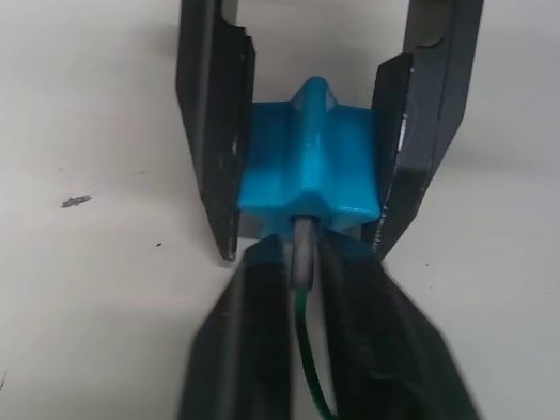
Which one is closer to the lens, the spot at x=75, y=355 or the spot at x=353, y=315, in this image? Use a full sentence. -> The nearer to the camera, of the spot at x=75, y=355 and the spot at x=353, y=315, is the spot at x=353, y=315.
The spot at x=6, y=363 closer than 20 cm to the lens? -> Yes
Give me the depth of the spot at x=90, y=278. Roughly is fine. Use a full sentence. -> The camera sees the spot at x=90, y=278 at a depth of 10 cm.
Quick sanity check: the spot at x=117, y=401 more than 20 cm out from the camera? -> No
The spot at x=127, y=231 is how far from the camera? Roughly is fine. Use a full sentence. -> The spot at x=127, y=231 is at a depth of 11 cm.
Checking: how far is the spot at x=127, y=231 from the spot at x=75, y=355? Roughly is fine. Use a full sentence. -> As the crow flies, the spot at x=127, y=231 to the spot at x=75, y=355 is 3 cm.
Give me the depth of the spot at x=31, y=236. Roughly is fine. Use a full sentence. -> Measured from the camera, the spot at x=31, y=236 is 10 cm away.
